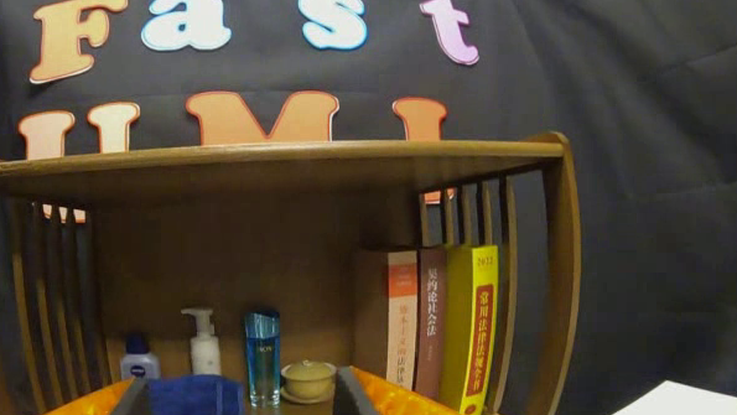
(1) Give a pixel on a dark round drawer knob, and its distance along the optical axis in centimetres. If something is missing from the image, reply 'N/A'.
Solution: N/A
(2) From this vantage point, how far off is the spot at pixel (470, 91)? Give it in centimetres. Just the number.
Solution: 112
